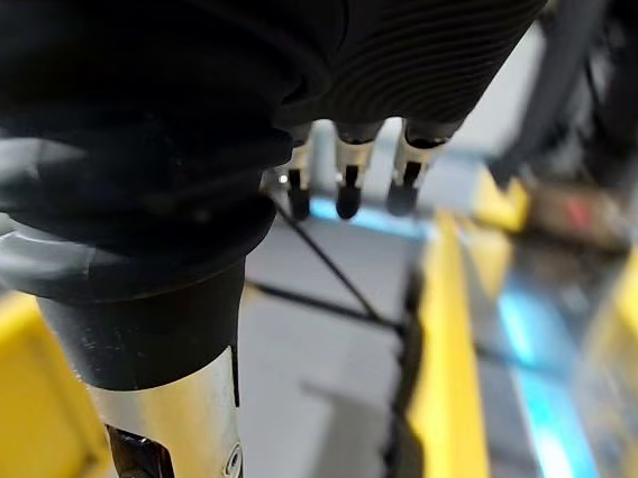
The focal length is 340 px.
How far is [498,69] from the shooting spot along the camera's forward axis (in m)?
0.079

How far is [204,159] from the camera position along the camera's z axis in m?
0.056

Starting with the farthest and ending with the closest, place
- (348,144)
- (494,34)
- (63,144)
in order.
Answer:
(348,144) → (494,34) → (63,144)

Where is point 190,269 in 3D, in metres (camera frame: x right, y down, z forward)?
(-0.024, 0.006, 0.063)

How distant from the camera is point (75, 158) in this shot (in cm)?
4.8

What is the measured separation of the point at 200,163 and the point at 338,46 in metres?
0.037

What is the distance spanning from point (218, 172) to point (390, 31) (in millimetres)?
43

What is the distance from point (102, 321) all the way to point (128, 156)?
0.038 metres

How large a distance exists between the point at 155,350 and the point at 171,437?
3.2cm

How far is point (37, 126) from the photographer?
0.047 m

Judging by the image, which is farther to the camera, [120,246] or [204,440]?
[204,440]

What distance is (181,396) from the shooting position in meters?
0.087

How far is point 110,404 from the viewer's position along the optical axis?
0.268ft

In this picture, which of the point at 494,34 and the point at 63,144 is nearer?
the point at 63,144

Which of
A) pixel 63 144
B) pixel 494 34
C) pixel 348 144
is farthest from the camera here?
pixel 348 144

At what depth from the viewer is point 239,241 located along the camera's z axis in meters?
0.070

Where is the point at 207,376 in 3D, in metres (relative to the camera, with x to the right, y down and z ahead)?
(-0.030, 0.037, 0.089)

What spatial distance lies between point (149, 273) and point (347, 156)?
0.104 m

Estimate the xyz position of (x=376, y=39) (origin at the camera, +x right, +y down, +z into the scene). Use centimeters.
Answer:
(1.1, -3.9, 6.9)

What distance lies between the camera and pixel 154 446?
89mm

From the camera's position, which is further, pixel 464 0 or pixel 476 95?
pixel 476 95

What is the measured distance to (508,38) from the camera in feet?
0.235
